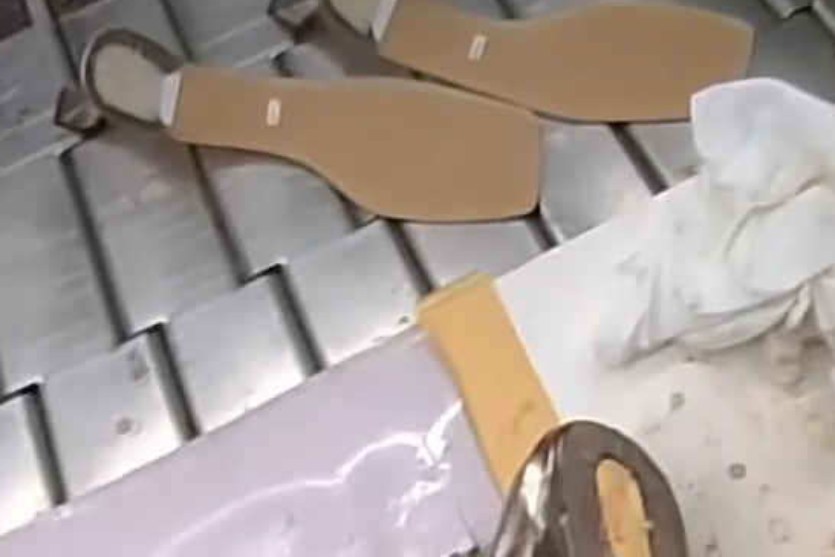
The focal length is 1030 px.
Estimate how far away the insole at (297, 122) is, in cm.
53.4
